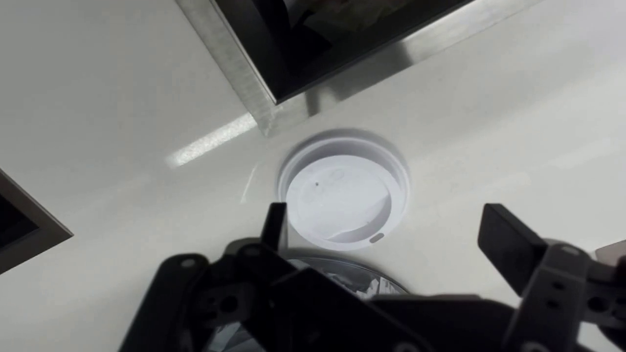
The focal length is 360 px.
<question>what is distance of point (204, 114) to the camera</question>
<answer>22.4 centimeters.</answer>
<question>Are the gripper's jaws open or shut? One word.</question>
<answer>Open</answer>
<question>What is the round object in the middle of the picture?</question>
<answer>It is a white plastic cup lid.</answer>
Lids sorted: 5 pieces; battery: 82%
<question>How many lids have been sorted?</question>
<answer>5 pieces</answer>
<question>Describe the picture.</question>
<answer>A black gripper reaches over a pale, shiny surface with a white plastic lid on it, near metal-edged dark openings and a partly hidden round object.</answer>
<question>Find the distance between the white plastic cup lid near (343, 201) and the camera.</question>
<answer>25.1 centimeters.</answer>
